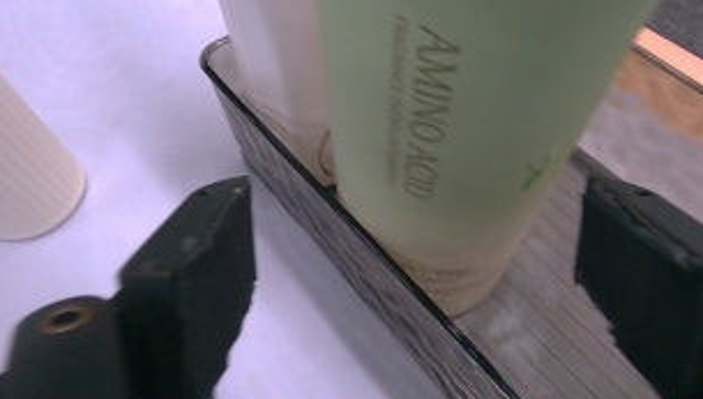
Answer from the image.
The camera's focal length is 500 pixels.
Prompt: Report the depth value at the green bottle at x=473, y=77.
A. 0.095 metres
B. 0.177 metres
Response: A

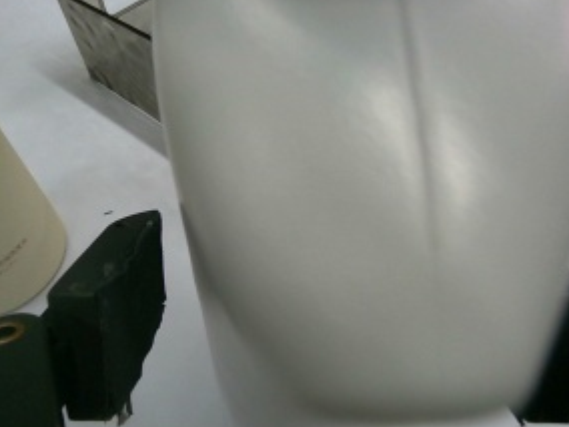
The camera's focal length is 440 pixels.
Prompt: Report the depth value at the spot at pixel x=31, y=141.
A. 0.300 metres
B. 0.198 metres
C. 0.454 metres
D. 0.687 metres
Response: A

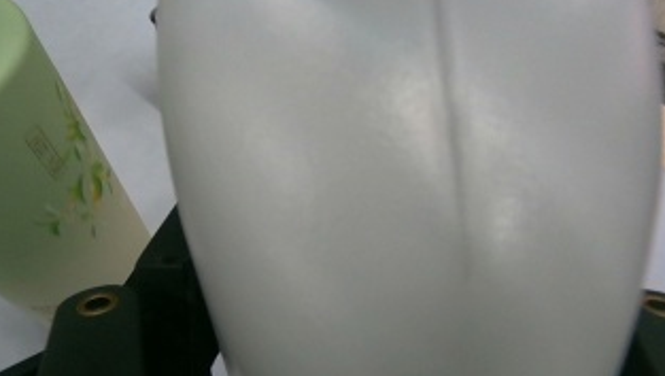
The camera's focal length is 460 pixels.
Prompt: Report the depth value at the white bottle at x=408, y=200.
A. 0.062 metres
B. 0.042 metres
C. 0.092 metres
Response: A

